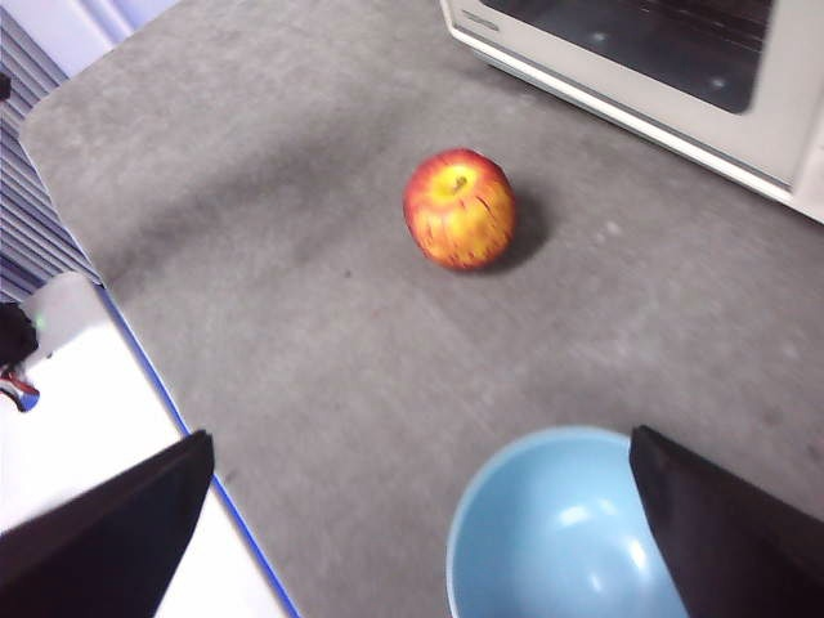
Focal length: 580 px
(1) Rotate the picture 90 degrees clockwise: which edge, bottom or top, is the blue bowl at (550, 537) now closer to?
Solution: bottom
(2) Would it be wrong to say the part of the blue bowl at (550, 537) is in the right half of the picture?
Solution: no
